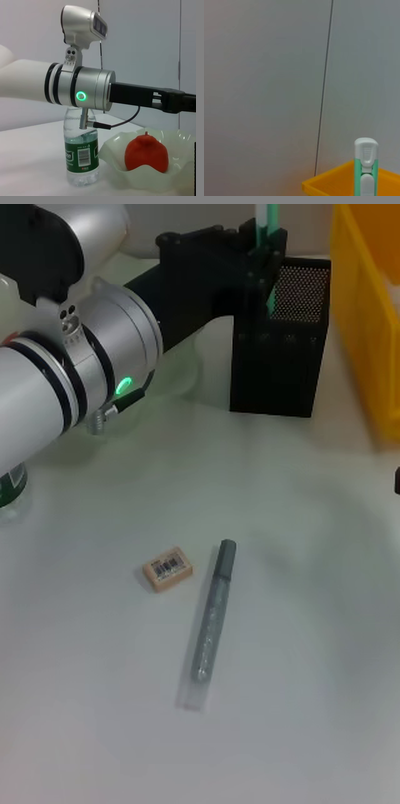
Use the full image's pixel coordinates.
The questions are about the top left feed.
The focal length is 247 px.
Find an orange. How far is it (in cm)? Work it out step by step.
Pixel: (146, 154)
Endpoints: (125, 150), (167, 152)
Size in the image = sqrt((167 - 125)**2 + (152 - 150)**2) = 42 px
Physical size ~ 8.3 cm
Depth = focal length * physical size / size in the image = 247 * 8.3 / 42 = 48.8 cm
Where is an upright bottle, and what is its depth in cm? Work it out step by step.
Pixel: (81, 153)
Endpoints: (64, 147), (97, 145)
Size in the image = sqrt((97 - 64)**2 + (147 - 145)**2) = 33 px
Physical size ~ 5.6 cm
Depth = focal length * physical size / size in the image = 247 * 5.6 / 33 = 41.9 cm
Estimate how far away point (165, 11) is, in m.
0.652
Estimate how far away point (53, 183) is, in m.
0.459
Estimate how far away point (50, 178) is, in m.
0.479
